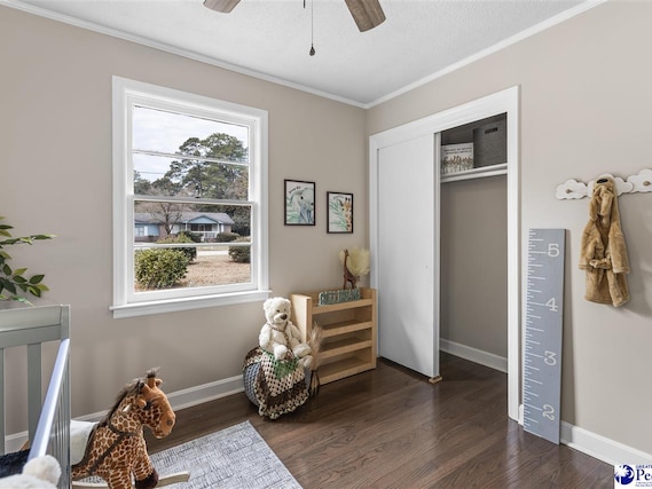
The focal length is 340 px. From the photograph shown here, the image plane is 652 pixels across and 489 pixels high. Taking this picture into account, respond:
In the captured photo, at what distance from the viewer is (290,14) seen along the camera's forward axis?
199 cm

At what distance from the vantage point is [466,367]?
3.20 meters

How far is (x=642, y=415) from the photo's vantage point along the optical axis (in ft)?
5.91

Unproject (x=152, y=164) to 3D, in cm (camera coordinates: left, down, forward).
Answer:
(122, -57, 240)

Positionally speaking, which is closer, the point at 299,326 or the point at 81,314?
the point at 81,314

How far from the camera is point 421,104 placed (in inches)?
115

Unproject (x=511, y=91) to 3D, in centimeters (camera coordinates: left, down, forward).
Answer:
(-123, -102, 229)

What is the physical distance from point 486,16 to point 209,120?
1979 mm

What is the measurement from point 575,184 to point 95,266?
2.94 m

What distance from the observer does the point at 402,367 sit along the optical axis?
3.17 m

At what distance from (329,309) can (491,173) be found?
1.83m

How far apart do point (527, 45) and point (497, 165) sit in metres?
0.92

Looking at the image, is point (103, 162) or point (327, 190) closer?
point (103, 162)

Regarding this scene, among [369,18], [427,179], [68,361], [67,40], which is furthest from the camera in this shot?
[427,179]

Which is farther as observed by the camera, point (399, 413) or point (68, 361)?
point (399, 413)

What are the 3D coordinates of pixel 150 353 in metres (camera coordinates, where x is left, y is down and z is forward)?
(1.21, 0.75, 2.33)

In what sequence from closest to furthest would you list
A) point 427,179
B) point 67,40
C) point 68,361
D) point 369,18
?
1. point 68,361
2. point 369,18
3. point 67,40
4. point 427,179

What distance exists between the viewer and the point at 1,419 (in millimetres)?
1178

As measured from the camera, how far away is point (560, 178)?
6.83 ft

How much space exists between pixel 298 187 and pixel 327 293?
95 centimetres

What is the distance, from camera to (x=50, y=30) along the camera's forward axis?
1.98 metres

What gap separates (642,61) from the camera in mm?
1788

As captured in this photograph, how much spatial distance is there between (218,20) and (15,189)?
1520mm
